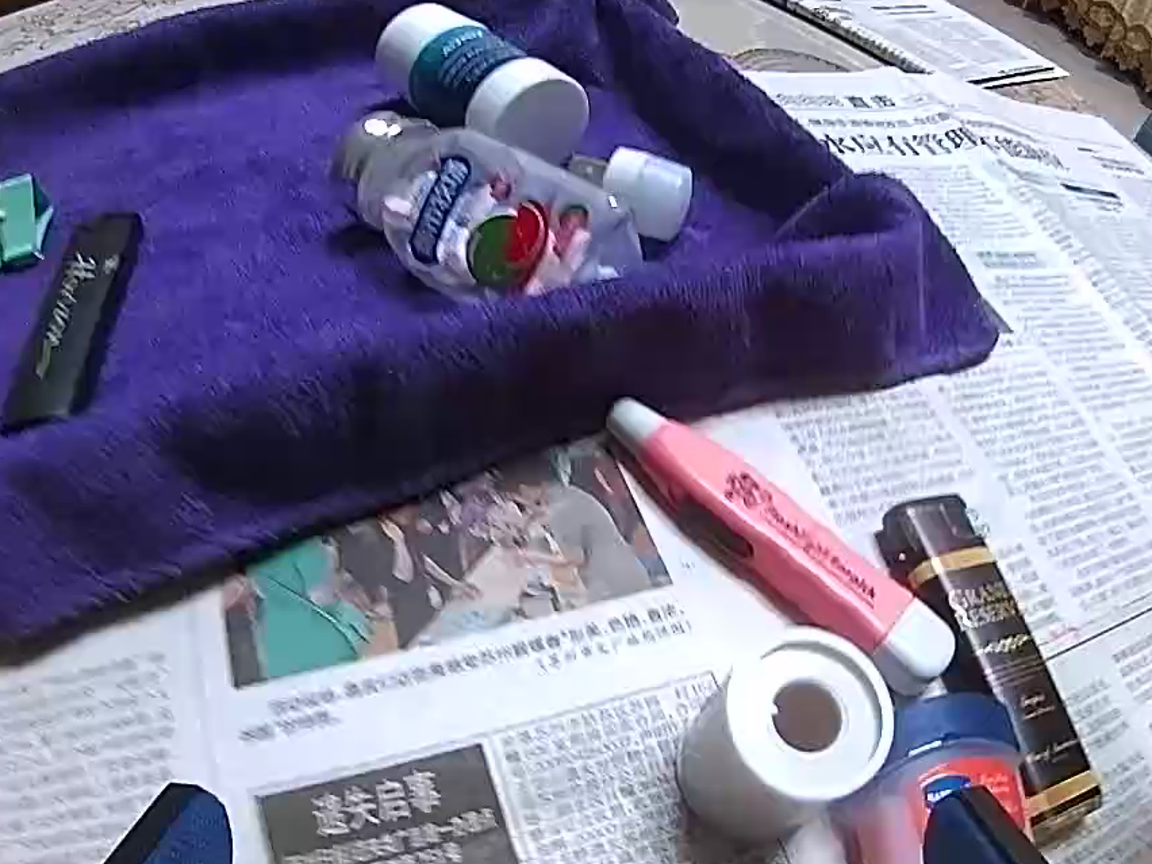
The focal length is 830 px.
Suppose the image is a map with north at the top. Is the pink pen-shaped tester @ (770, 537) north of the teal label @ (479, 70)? no
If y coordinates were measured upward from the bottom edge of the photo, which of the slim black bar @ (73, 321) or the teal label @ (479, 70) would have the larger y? the teal label
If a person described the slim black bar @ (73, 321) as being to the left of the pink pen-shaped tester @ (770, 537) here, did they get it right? yes
